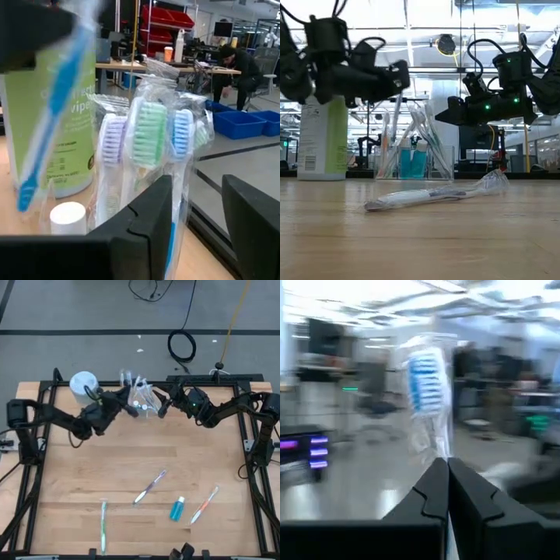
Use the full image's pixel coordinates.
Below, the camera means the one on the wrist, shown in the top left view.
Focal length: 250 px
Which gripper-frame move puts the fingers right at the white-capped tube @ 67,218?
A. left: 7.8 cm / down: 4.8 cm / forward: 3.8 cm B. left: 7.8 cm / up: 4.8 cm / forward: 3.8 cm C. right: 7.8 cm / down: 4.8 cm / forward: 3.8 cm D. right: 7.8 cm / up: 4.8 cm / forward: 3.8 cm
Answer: A
